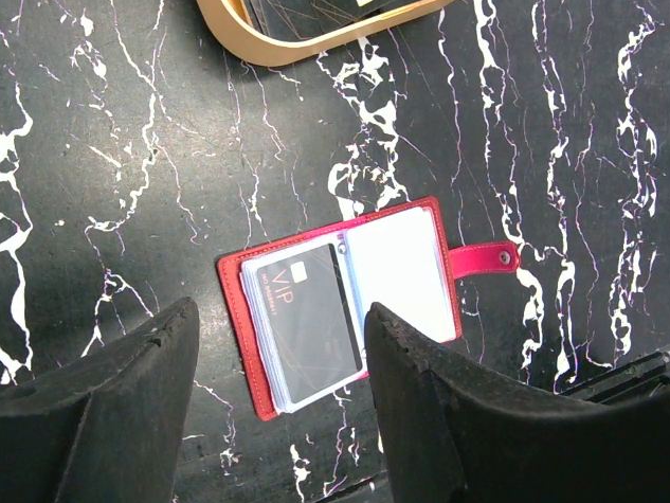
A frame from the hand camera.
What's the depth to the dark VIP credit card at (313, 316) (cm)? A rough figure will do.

Depth: 28 cm.

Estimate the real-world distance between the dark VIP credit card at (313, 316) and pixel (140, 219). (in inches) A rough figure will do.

That's roughly 5 in.

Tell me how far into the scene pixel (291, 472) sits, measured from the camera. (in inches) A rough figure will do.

I'd estimate 11 in.

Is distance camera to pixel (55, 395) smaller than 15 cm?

Yes.

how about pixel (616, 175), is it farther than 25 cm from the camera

Yes.

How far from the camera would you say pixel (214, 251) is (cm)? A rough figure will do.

The depth is 26 cm.

